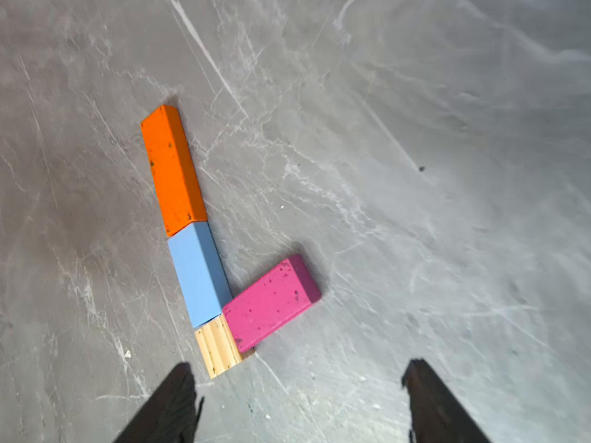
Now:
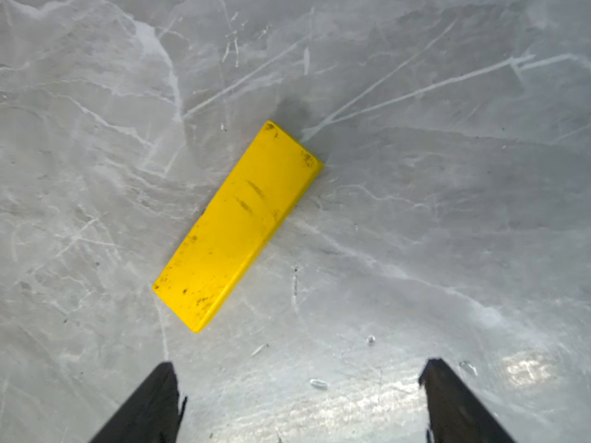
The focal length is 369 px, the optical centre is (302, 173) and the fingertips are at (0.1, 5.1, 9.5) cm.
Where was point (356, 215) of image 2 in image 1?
out of view
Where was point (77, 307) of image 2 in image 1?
[468, 377]
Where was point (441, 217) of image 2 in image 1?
out of view
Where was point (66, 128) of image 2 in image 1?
[534, 195]
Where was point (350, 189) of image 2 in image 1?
out of view
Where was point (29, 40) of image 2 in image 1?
[523, 82]
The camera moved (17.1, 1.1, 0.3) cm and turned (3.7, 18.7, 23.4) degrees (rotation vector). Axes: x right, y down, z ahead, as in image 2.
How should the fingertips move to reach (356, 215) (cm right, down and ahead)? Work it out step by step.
Match in image 1: out of view, so can't triangulate
Depth ≈ 16.4 cm
Right of the camera ≈ 2.4 cm
Down from the camera ≈ 1.7 cm
Offset = (right, down, depth) - fingertips = (2.4, 1.7, 16.4) - (0.1, 5.1, 9.5) = (2.3, -3.4, 6.9) cm
Would the fingertips close on that exact spot? no
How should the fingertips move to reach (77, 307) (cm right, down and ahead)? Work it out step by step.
Match in image 1: (468, 377)
Lens distortion: small
With the camera's turn undone = (468, 377) rotated by (-3.7, -18.7, -23.4) degrees = (407, 329)
Parallax in x = 407 - 77 = 330 px
Pixels from centre = 407 - 302 = 105 px
Depth = (focal length × move right - pixels from centre × move ahead) / parallax = (369 × 17.1 - 105 × 0.3) / 330 = (6309.9 - 31.5) / 330 = 6278.4 / 330 = 19.0 cm
Right of the camera ≈ -11.6 cm
Down from the camera ≈ 6.5 cm
Offset = (right, down, depth) - fingertips = (-11.6, 6.5, 19.0) - (0.1, 5.1, 9.5) = (-11.7, 1.4, 9.5) cm
Would the fingertips close on that exact spot? no
